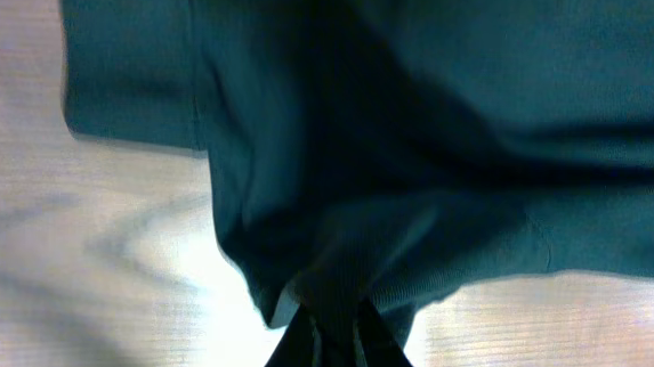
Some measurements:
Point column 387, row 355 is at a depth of 6.2 centimetres.
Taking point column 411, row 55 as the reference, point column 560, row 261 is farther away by 3.7 centimetres.
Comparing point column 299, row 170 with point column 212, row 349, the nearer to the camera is point column 299, row 170.
